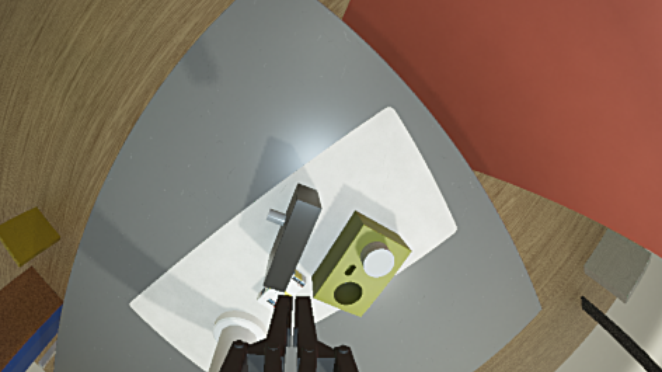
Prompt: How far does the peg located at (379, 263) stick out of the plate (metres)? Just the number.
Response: 0.020

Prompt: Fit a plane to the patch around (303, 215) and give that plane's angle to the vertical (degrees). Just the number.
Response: 90

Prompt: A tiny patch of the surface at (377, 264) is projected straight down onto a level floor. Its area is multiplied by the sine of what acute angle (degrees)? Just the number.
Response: 90

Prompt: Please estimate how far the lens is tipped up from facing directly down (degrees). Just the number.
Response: 15

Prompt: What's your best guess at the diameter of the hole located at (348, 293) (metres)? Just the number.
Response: 0.038

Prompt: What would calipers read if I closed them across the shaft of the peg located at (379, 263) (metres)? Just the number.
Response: 0.036

